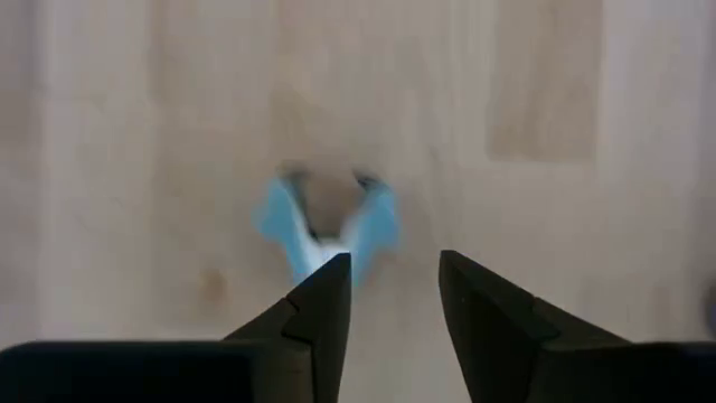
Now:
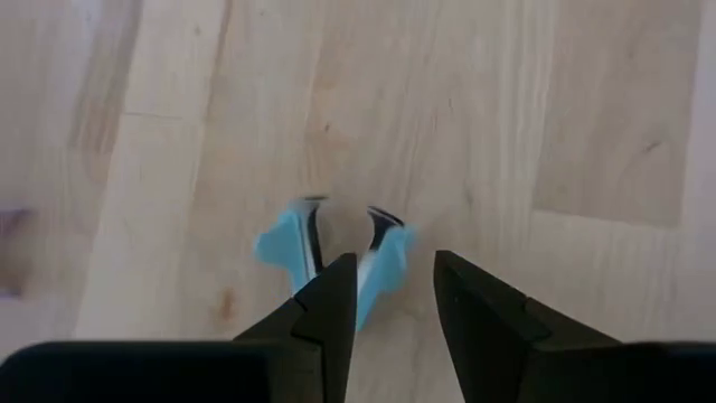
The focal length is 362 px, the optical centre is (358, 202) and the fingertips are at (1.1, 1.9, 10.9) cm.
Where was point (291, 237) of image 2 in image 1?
[284, 210]
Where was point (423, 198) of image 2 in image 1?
[393, 155]
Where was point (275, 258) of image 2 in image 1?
[271, 230]
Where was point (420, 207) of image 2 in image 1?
[388, 165]
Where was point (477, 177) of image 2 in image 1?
[434, 129]
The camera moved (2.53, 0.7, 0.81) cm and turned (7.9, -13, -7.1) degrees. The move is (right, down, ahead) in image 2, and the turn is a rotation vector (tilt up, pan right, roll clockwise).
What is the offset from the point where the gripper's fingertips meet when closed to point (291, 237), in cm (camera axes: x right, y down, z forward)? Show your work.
Same point in image 1: (284, 210)
Lens distortion: small
Corrected for the turn = (284, 210) rotated by (-7.9, 13, 7.1) degrees = (363, 256)
Disparity in x = 363 - 291 = 72 px
Pixels from centre = 363 - 358 = 5 px
Depth = (focal length × move right - pixels from centre × move ahead) / disparity = (362 × 2.53 - 5 × 0.81) / 72 = (915.86 - 4.05) / 72 = 911.81 / 72 = 12.7 cm
Right of the camera = (x - centre x) × depth / focal length = (291 - 358) × 12.7 / 362 = -2.4 cm
Down from the camera = (y - centre y) × depth / focal length = (237 - 202) × 12.7 / 362 = 1.2 cm
From the fingertips = (right, down, depth) - fingertips = (-2.4, 1.2, 12.7) - (1.1, 1.9, 10.9) = (-3.5, -0.7, 1.8) cm
If I closed now, would that point be between the fingertips? no
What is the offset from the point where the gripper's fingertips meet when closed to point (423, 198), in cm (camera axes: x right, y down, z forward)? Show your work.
Same point in image 1: (393, 155)
Lens distortion: small
Corrected for the turn = (393, 155) rotated by (-7.9, 13, 7.1) degrees = (481, 214)
Disparity in x = 481 - 423 = 58 px
Pixels from centre = 481 - 358 = 123 px
Depth = (focal length × move right - pixels from centre × move ahead) / disparity = (362 × 2.53 - 123 × 0.81) / 58 = (915.86 - 99.63) / 58 = 816.23 / 58 = 14.1 cm
Right of the camera = (x - centre x) × depth / focal length = (423 - 358) × 14.1 / 362 = 2.5 cm
Down from the camera = (y - centre y) × depth / focal length = (198 - 202) × 14.1 / 362 = -0.2 cm
From the fingertips = (right, down, depth) - fingertips = (2.5, -0.2, 14.1) - (1.1, 1.9, 10.9) = (1.4, -2.1, 3.2) cm
If I closed now, would that point be between the fingertips? no
